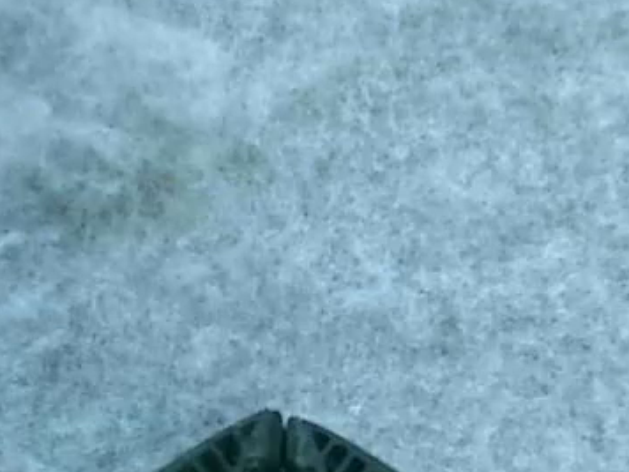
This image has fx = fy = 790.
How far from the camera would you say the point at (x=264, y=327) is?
138 mm, roughly.

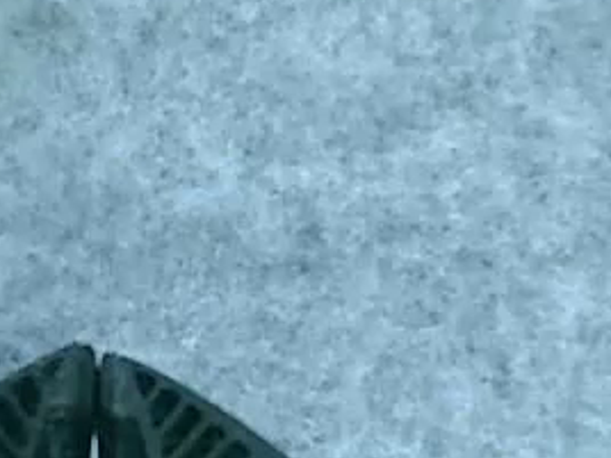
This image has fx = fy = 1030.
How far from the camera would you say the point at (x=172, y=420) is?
110 mm, roughly.

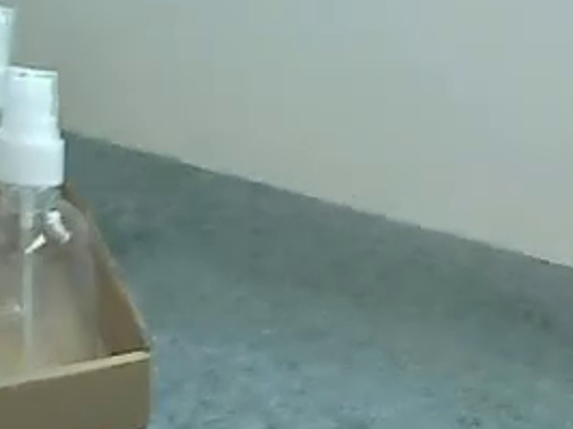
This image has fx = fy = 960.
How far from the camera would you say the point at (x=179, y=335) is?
470 mm, roughly.

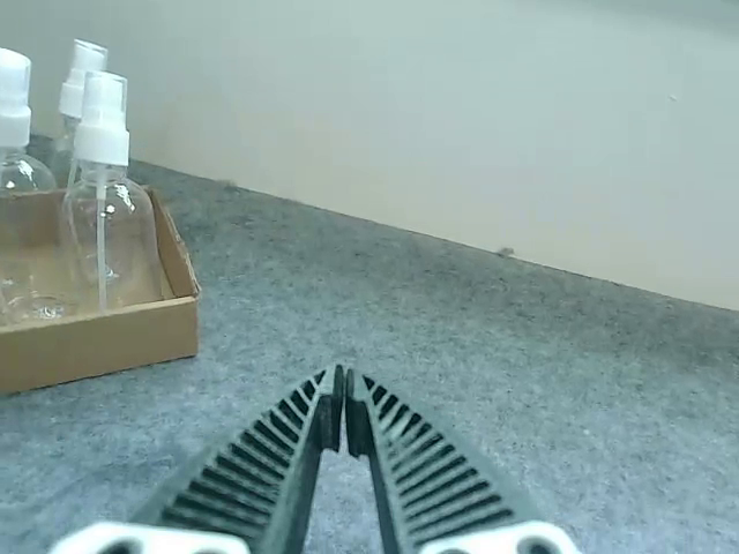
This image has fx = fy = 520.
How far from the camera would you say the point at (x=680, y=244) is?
420 mm, roughly.

